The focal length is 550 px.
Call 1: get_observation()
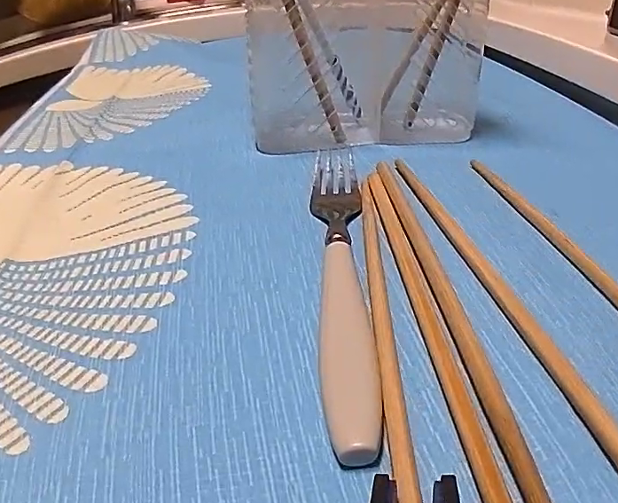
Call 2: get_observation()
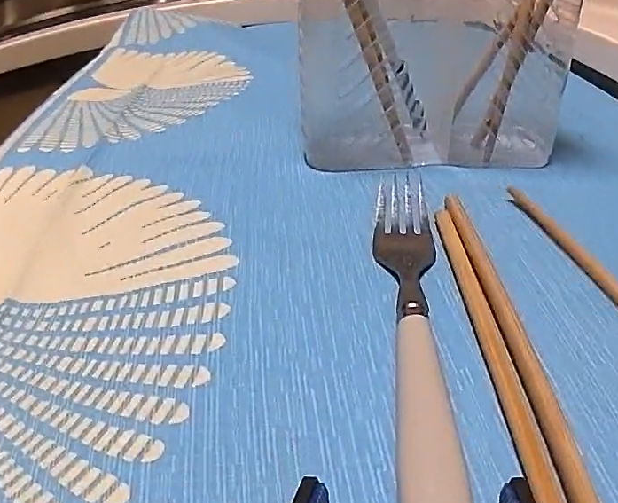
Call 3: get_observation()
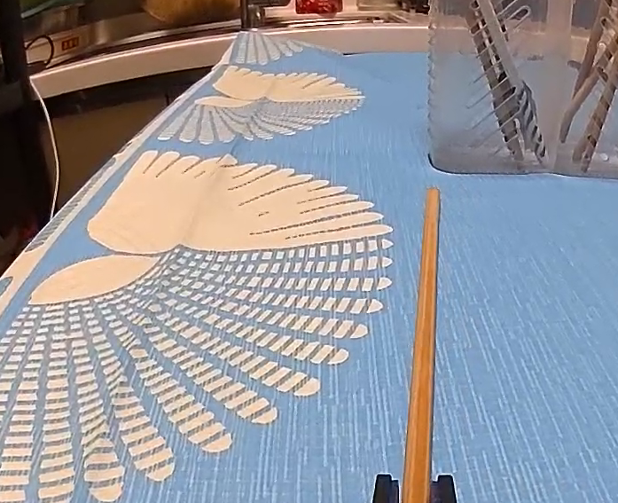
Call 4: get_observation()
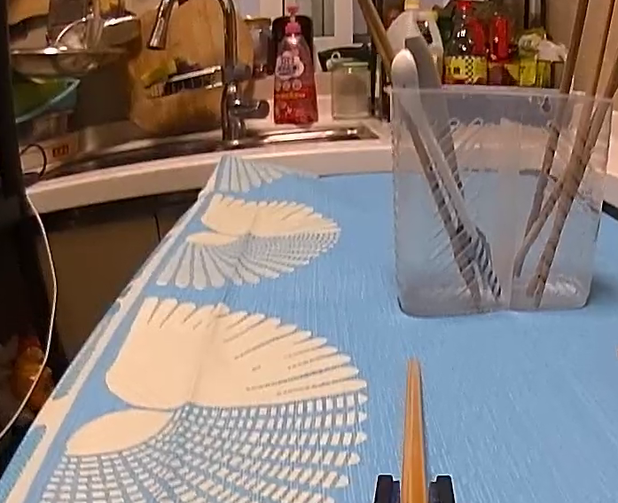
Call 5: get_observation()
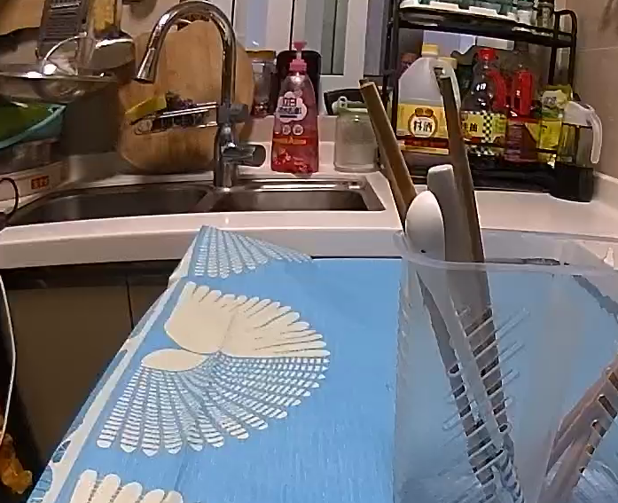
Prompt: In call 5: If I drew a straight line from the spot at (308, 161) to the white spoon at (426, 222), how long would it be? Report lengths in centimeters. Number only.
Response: 96.8

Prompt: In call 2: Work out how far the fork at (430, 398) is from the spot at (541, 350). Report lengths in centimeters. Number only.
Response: 4.9

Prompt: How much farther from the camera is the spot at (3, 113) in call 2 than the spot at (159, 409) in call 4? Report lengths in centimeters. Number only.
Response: 40.7

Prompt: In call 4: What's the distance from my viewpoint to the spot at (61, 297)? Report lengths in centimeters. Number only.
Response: 86.0

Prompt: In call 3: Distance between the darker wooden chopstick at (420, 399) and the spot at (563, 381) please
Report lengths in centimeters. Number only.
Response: 4.7

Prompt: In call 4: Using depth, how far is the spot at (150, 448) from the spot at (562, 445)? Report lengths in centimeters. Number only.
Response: 19.8

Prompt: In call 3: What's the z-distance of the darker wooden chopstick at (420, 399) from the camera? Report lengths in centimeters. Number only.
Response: 15.4

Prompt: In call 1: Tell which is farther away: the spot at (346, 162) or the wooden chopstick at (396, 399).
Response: spot at (346, 162)

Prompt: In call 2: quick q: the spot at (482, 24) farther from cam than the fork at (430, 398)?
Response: Yes

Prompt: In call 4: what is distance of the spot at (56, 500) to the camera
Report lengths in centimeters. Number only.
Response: 20.6

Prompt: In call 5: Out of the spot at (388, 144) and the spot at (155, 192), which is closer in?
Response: spot at (388, 144)

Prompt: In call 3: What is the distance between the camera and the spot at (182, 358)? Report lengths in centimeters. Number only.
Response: 17.9

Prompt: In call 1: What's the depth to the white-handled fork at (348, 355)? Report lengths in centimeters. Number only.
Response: 16.0

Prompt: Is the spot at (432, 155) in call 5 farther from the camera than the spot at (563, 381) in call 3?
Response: Yes

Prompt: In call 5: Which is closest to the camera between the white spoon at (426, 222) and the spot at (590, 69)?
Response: white spoon at (426, 222)

